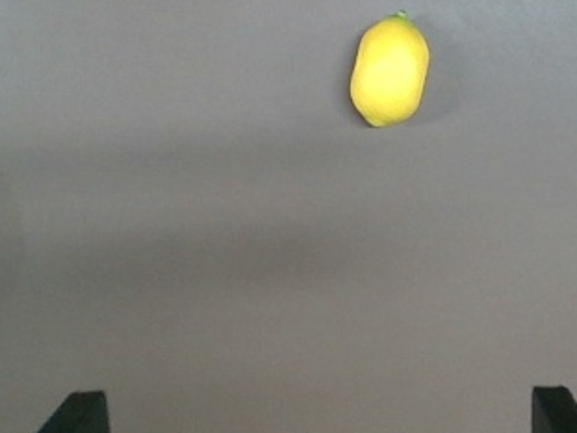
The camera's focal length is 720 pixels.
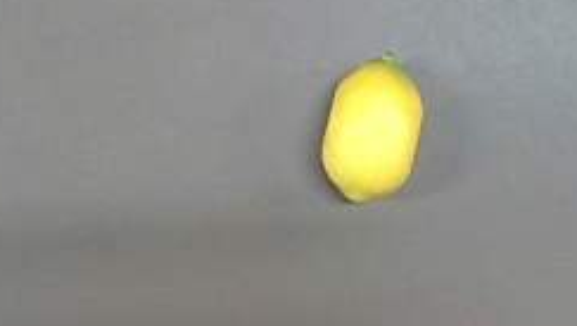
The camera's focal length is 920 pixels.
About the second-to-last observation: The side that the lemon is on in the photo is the right.
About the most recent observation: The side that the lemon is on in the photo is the right.
